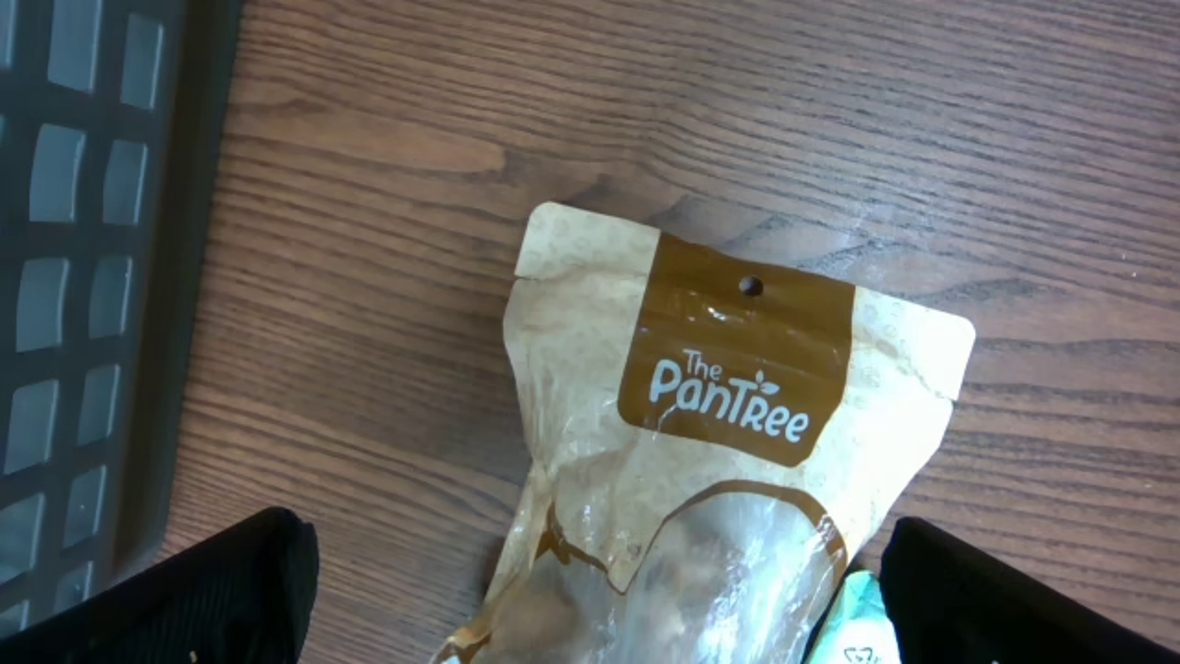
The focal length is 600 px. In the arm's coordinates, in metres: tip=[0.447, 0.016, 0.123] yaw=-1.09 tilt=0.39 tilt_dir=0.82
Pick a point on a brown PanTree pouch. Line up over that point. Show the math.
Brown PanTree pouch: at (740, 386)
Going straight down, the gripper lands at: (628, 420)
Gap right in the image ≈ 0.033 m
Gap up in the image ≈ 0.010 m
Image right, in the arm's axes = (cos(yaw), sin(yaw)) = (cos(-1.09), sin(-1.09)) = (0.462, -0.887)
Image up, in the arm's axes = (-sin(yaw), cos(yaw)) = (0.887, 0.462)
Move = gap right · image right + gap up · image up = 0.033 · (0.462, -0.887) + 0.010 · (0.887, 0.462) = (0.024, -0.025) m
Goal = tip + move = (0.447, 0.016) + (0.024, -0.025) = (0.471, -0.009) m
Length of the move = √(0.024² + (-0.025)²) = 0.035 m
Already lined up (within 0.02 m)? 0.035 ≥ 0.02, so no
